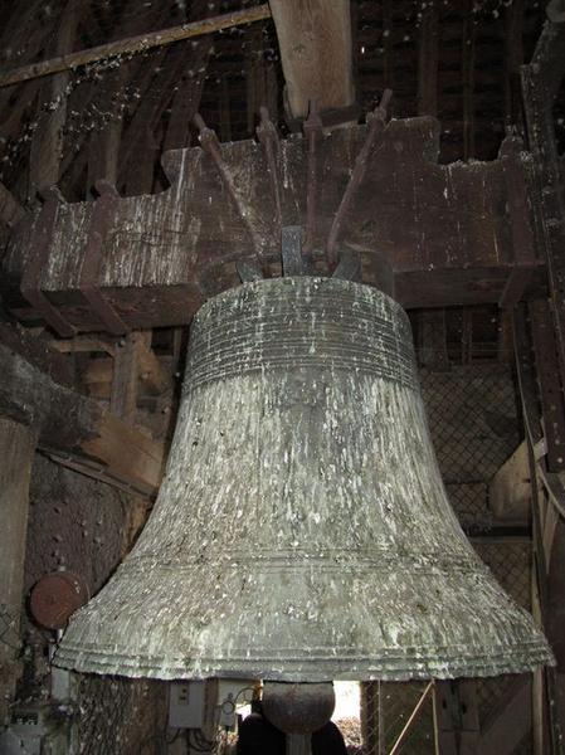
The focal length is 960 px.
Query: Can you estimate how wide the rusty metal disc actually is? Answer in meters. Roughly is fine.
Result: Around 0.2 meters.
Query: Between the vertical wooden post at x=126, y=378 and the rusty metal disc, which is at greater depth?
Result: The vertical wooden post.
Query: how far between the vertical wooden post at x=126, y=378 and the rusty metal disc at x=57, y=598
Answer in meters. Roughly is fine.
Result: Around 1.0 meters.
